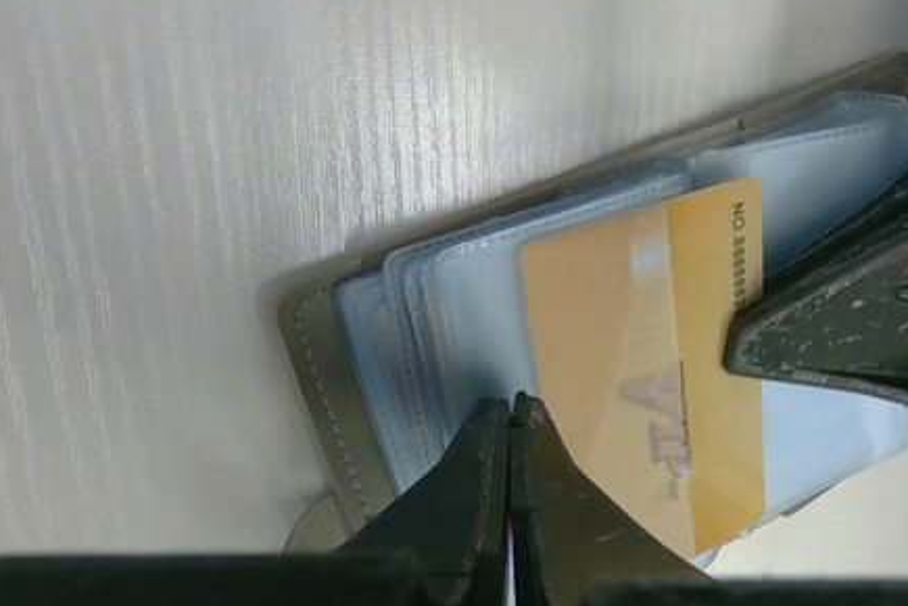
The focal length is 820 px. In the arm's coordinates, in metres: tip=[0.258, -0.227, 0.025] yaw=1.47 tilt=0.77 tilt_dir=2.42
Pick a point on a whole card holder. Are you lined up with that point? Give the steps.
Whole card holder: at (307, 310)
Where the gripper would land if lowered straight down: (474, 392)
Gap right in the image: about -0.032 m
Gap up in the image: about 0.022 m
Image right, in the arm's axes = (cos(yaw), sin(yaw)) = (cos(1.47), sin(1.47)) = (0.101, 0.995)
Image up, in the arm's axes = (-sin(yaw), cos(yaw)) = (-0.995, 0.101)
Move = gap right * image right + gap up * image up = -0.032 * (0.101, 0.995) + 0.022 * (-0.995, 0.101) = (-0.025, -0.030) m
Target = tip + move = (0.258, -0.227) + (-0.025, -0.030) = (0.233, -0.257) m
Length of the move = sqrt((-0.025)^2 + (-0.030)^2) = 0.039 m
Lined up (within 0.02 m)? 0.039 >= 0.02, so no
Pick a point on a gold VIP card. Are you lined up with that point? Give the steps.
Gold VIP card: at (635, 295)
Where the gripper would land if lowered straight down: (474, 392)
Gap right in the image: about 0.029 m
Gap up in the image: about 0.019 m
Image right, in the arm's axes = (cos(yaw), sin(yaw)) = (cos(1.47), sin(1.47)) = (0.101, 0.995)
Image up, in the arm's axes = (-sin(yaw), cos(yaw)) = (-0.995, 0.101)
Move = gap right * image right + gap up * image up = 0.029 * (0.101, 0.995) + 0.019 * (-0.995, 0.101) = (-0.016, 0.031) m
Target = tip + move = (0.258, -0.227) + (-0.016, 0.031) = (0.242, -0.196) m
Length of the move = sqrt((-0.016)^2 + 0.031^2) = 0.035 m
Lined up (within 0.02 m)? 0.035 >= 0.02, so no
